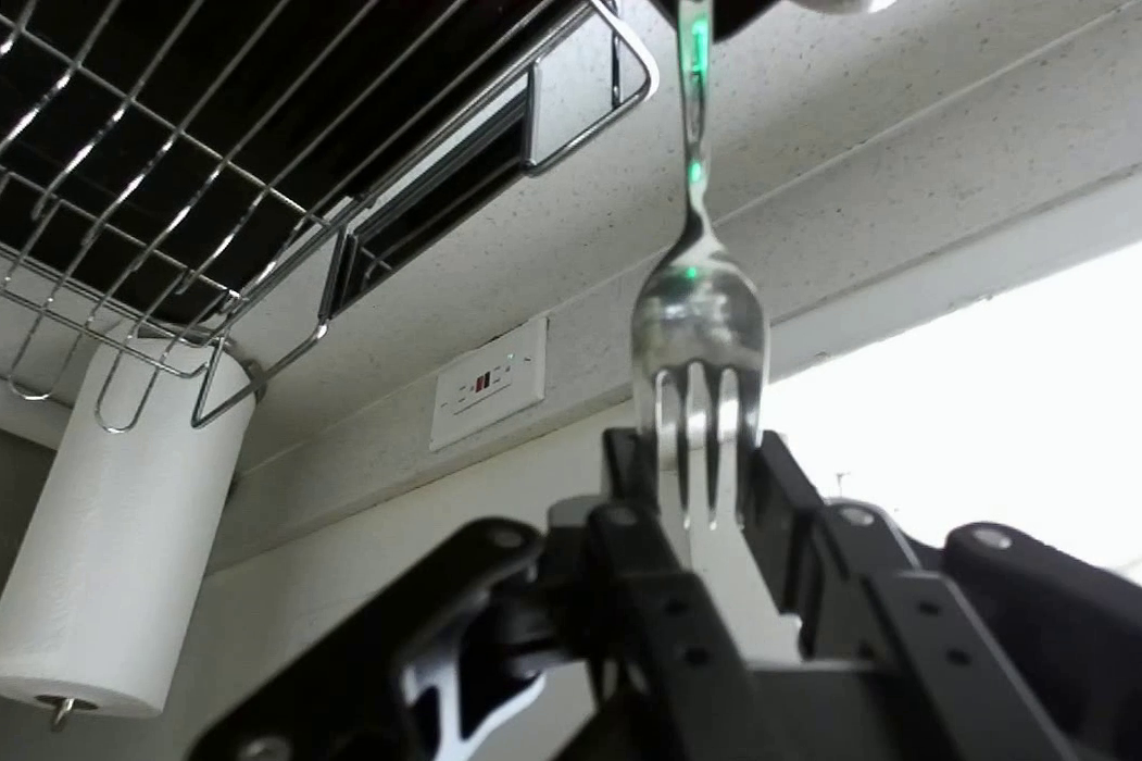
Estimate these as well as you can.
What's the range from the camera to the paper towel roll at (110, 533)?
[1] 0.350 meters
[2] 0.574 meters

[2] 0.574 meters

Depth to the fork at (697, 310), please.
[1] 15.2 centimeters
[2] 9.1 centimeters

[1] 15.2 centimeters

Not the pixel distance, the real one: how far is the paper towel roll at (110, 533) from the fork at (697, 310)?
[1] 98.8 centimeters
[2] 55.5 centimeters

[2] 55.5 centimeters

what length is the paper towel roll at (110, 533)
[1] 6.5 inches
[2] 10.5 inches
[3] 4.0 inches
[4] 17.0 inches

[2] 10.5 inches

